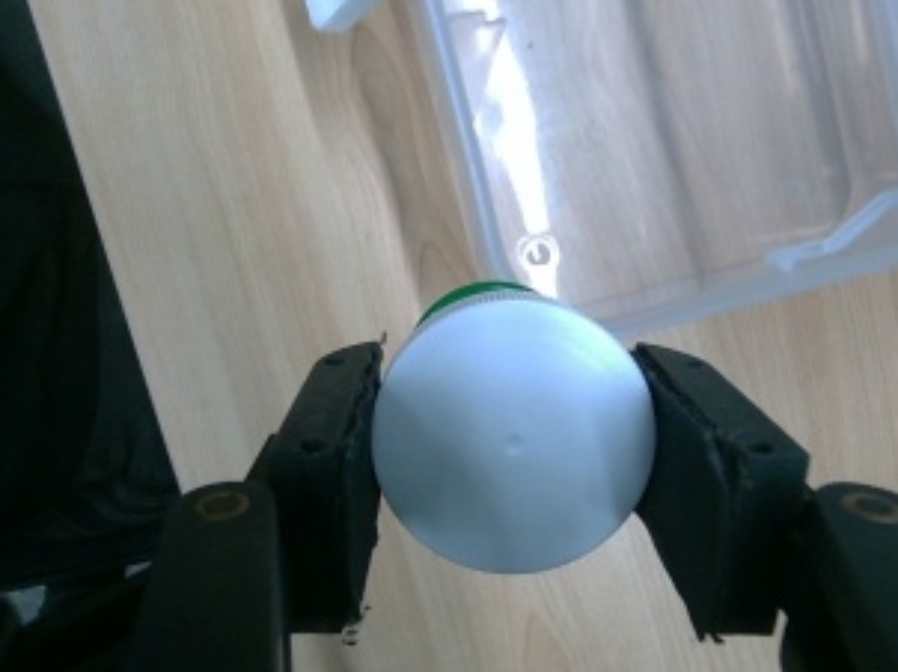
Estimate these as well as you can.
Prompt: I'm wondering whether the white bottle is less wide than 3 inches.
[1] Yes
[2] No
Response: 1

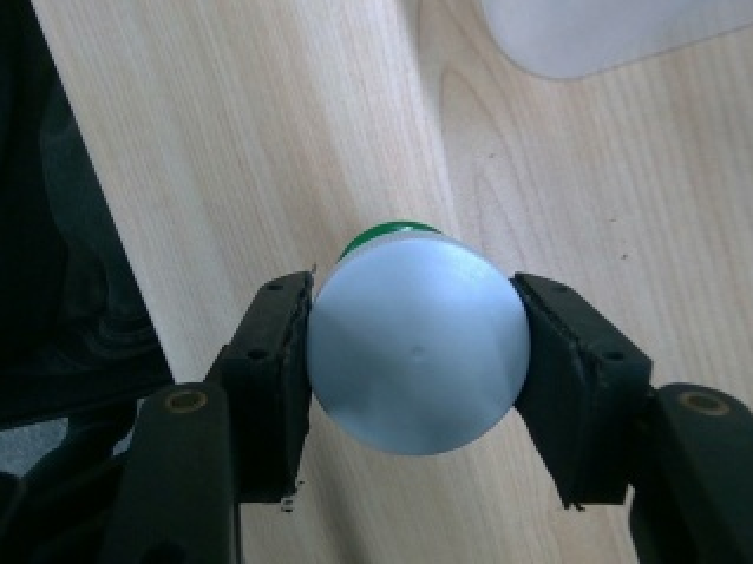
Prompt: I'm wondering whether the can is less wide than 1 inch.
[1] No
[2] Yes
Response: 1

